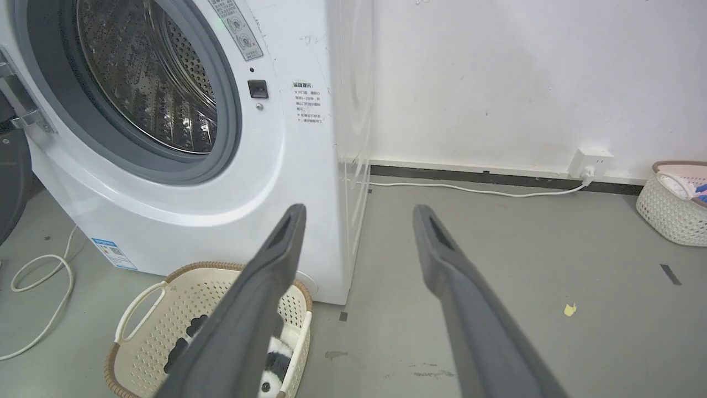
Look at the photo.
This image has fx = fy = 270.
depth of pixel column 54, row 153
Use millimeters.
Approximately 455mm.

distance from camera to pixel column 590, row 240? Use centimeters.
The camera is 73.4cm from pixel column 590, row 240.

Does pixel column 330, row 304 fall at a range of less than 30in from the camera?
Yes

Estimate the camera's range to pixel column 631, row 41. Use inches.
That's 25.0in.

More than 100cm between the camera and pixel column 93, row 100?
No

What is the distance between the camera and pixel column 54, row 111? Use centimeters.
Its depth is about 40.6cm.

